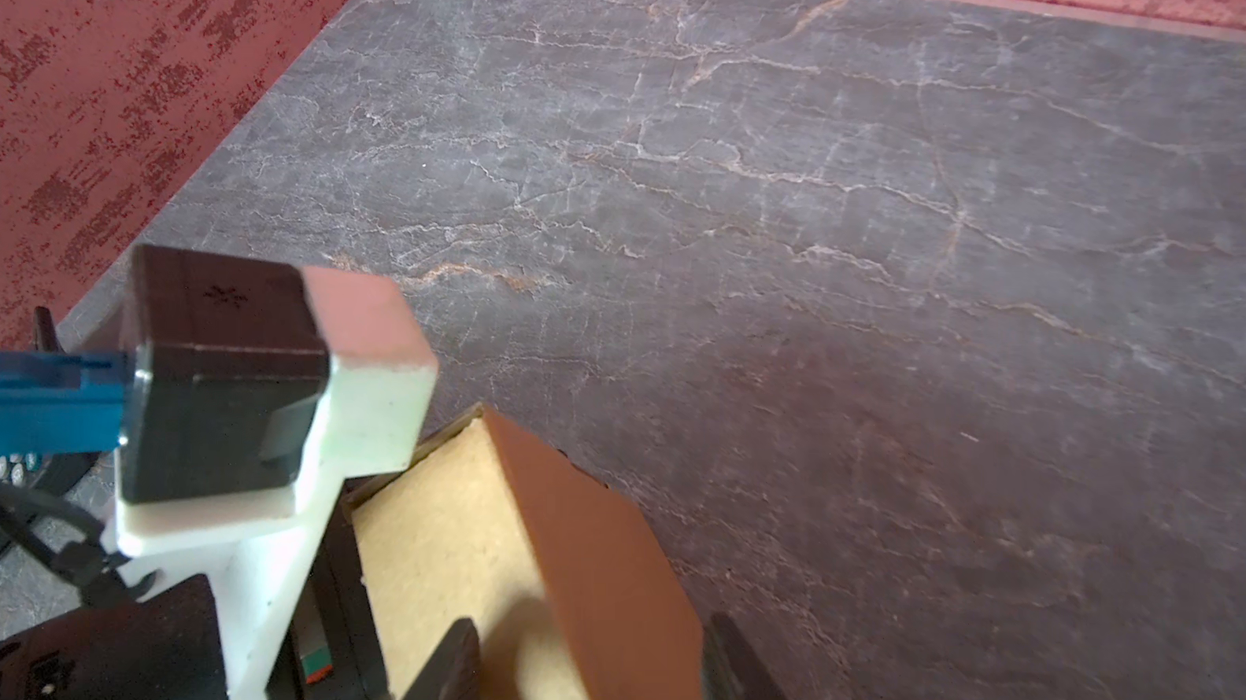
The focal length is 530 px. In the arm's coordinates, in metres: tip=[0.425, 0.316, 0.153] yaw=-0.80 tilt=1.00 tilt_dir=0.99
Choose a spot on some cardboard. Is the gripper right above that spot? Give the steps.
Cardboard: pixel (496, 537)
Going straight down, the gripper lands at: (578, 652)
Offset right in the image ~ -0.014 m
Offset up in the image ~ 0.018 m
Image right, in the arm's axes = (cos(yaw), sin(yaw)) = (cos(-0.80), sin(-0.80)) = (0.697, -0.717)
Image up, in the arm's axes = (-sin(yaw), cos(yaw)) = (0.717, 0.697)
Move = offset right * image right + offset up * image up = -0.014 * (0.697, -0.717) + 0.018 * (0.717, 0.697) = (0.003, 0.023) m
New position = tip + move = (0.425, 0.316) + (0.003, 0.023) = (0.428, 0.339) m
Length of the move = sqrt(0.003**2 + 0.023**2) = 0.023 m
Lined up (within 0.02 m)? 0.023 >= 0.02, so no
